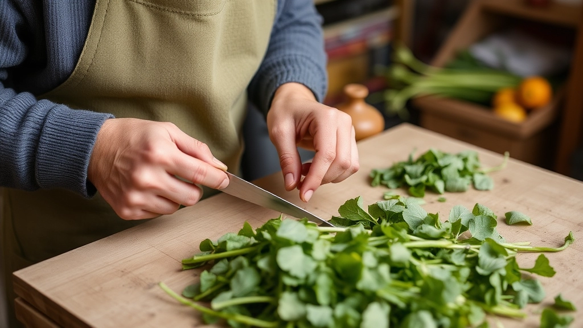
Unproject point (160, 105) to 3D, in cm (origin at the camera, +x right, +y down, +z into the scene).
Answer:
(-23, -10, 101)

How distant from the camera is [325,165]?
36.4 inches

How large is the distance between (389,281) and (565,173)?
1851mm

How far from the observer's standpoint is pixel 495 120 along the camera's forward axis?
2.13 meters

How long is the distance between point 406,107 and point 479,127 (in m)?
0.64

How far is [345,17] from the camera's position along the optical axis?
99.8 inches

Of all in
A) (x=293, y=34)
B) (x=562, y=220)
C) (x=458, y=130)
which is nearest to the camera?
(x=562, y=220)

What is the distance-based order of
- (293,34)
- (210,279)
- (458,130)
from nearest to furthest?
(210,279) → (293,34) → (458,130)

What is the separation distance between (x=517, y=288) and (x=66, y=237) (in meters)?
0.80

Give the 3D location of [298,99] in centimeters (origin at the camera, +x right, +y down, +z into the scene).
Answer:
(1, -12, 104)

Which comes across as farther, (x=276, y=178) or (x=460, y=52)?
(x=460, y=52)

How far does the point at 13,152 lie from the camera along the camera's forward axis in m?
0.82

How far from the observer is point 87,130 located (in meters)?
0.82

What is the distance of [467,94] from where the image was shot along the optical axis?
2.34m

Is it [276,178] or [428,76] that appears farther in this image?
[428,76]

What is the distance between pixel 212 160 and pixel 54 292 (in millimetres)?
277

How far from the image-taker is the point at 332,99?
8.59ft

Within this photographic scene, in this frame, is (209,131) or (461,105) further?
(461,105)

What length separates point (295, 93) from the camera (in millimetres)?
1087

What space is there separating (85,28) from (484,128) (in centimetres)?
166

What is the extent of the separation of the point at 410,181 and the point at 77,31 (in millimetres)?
624

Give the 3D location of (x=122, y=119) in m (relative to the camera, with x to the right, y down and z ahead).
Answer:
(-0.25, -0.06, 0.84)

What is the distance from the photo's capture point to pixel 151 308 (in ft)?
2.38
